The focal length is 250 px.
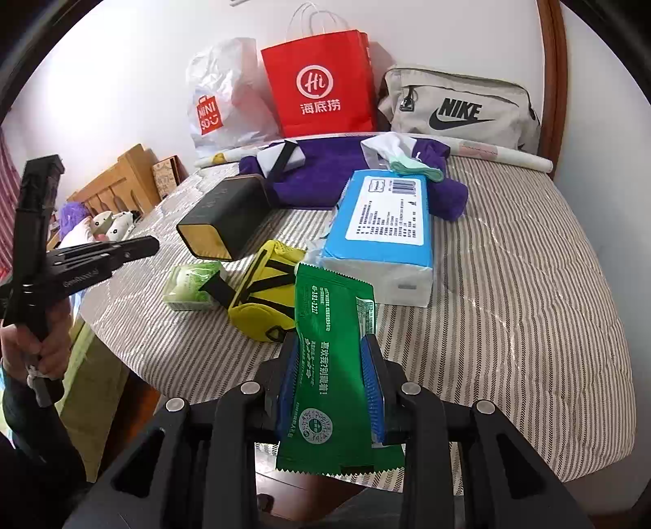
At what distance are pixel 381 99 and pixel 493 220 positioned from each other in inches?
15.98

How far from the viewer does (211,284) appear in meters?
0.247

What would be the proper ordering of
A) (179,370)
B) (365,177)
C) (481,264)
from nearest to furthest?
(179,370) < (481,264) < (365,177)

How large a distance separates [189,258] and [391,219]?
28.5 cm

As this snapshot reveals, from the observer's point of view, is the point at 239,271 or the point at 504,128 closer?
the point at 239,271

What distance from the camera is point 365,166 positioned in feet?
1.351

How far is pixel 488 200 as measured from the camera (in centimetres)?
31.3

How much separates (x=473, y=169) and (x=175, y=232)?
56.3 centimetres

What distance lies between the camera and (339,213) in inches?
9.12

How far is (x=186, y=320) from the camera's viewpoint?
0.253m

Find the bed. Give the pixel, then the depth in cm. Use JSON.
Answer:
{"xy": [529, 304], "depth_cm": 19.5}

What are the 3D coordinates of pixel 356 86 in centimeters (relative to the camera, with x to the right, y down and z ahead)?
(5.6, -41.2, 42.6)

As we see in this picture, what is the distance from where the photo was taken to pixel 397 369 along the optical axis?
0.090 metres

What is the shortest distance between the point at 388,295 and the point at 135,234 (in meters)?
0.558

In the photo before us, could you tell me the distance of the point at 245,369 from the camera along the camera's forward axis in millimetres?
205

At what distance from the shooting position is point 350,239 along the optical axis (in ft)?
0.667

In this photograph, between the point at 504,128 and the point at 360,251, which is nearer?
the point at 360,251

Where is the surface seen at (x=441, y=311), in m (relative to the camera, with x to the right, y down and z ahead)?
(0.101, 0.031, 0.212)
